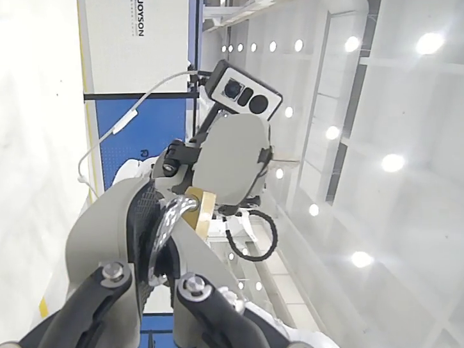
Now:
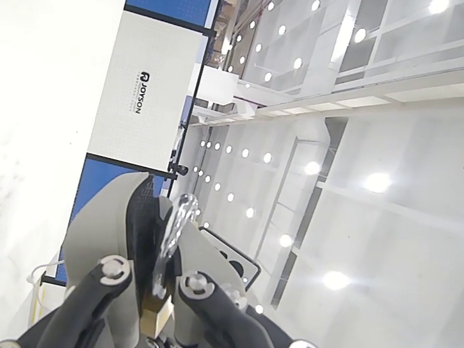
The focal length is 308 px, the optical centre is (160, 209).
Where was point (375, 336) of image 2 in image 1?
[442, 212]
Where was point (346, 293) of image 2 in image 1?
[406, 173]
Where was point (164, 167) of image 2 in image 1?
[183, 88]
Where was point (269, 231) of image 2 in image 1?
[312, 126]
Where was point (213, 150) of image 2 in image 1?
[236, 53]
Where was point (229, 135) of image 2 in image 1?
[251, 30]
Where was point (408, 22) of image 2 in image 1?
out of view
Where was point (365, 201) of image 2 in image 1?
[417, 68]
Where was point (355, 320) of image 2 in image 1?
[419, 199]
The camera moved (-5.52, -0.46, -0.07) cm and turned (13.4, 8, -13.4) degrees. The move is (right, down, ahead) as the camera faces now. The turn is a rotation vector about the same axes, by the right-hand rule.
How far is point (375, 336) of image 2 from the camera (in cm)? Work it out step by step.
In image 1: (442, 212)
Lens distortion: too large to triangulate
Depth ≈ 535.1 cm
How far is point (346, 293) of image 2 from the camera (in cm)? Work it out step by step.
In image 1: (406, 173)
Lens distortion: too large to triangulate
Depth ≈ 613.0 cm
